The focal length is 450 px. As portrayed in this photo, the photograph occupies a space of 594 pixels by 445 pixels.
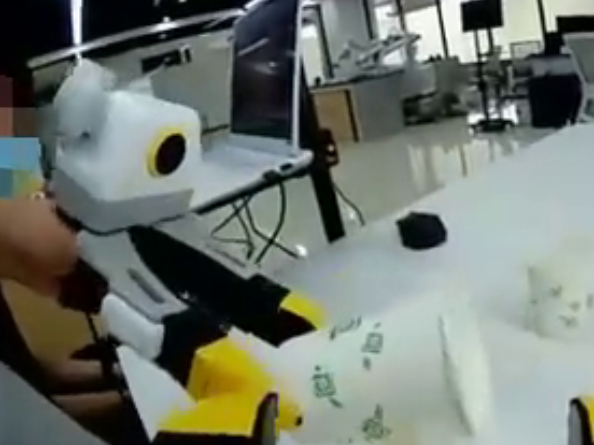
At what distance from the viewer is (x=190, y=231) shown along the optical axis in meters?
0.26

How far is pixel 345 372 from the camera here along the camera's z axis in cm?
16.9

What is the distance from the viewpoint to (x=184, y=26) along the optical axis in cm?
546.4

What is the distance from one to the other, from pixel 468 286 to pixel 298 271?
252mm

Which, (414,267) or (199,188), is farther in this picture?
(199,188)

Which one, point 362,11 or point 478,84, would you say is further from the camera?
point 362,11

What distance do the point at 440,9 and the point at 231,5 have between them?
268.4 cm

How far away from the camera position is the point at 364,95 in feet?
16.25

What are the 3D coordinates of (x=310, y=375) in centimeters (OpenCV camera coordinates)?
(0.3, 6.2, 17.8)

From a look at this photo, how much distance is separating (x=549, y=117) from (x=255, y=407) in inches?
176.39

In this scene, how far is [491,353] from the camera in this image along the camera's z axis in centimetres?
36.8

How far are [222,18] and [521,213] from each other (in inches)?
220.25

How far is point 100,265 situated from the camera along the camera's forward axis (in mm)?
198

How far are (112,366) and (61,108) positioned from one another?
0.79 metres

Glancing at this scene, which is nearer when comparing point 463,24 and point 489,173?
point 489,173

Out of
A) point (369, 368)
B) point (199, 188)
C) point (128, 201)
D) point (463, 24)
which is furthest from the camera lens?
point (463, 24)

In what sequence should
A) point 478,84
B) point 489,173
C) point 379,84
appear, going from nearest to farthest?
point 489,173 → point 478,84 → point 379,84

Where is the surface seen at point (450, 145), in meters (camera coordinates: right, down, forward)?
(1.480, -0.751, 4.169)

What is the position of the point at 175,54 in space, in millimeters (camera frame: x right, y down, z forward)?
(-1697, -2118, 5559)

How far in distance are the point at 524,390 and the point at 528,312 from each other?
114 mm

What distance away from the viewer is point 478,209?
684 mm

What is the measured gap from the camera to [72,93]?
0.658ft

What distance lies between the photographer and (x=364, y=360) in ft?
0.55
